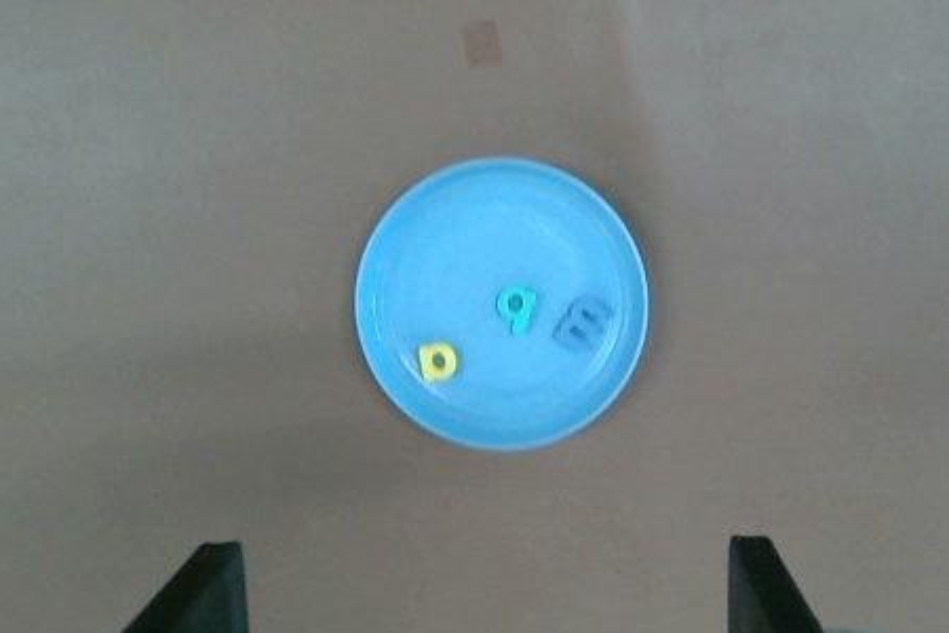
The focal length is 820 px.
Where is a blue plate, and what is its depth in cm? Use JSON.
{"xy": [500, 277], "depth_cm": 56.7}
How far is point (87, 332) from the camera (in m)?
0.577
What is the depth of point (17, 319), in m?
0.576
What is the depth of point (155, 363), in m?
0.579
